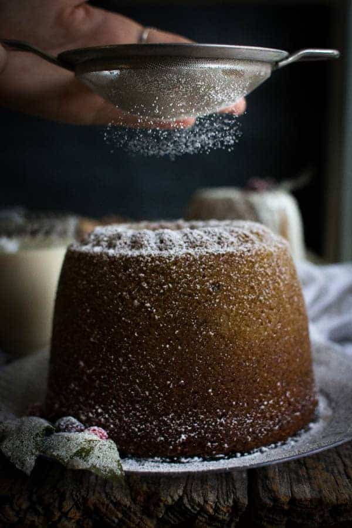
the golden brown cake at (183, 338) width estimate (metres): 0.155
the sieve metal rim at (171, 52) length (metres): 0.126
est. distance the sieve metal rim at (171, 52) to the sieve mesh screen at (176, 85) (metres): 0.027
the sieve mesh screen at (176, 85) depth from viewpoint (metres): 0.528
